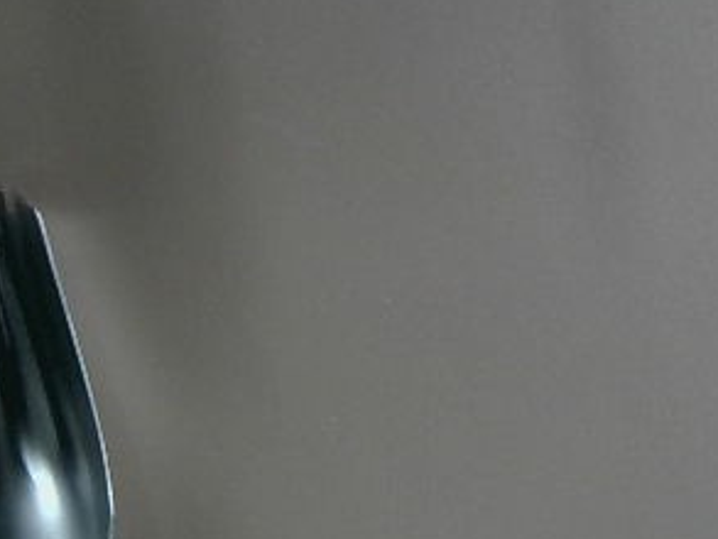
Query: How much distance separates the camera from the surface at (452, 106) (inches)?
Result: 13.7
Query: What is the distance between the camera and the surface at (11, 461) (inches)?
Result: 13.0
Query: Find the distance between the surface at (437, 380) and the camera. I need it in inches.
Result: 13.7
Query: What is the distance between the camera and the surface at (584, 133) (inches)?
Result: 13.6
Query: What depth does the camera see the surface at (211, 398) at (inches)?
Result: 13.8
Query: The surface at (437, 380) from the surface at (584, 133), distance (inches)?
Result: 3.5
Query: How long would a straight line from the surface at (121, 256) to the surface at (20, 258) be (inches)?
Result: 1.1
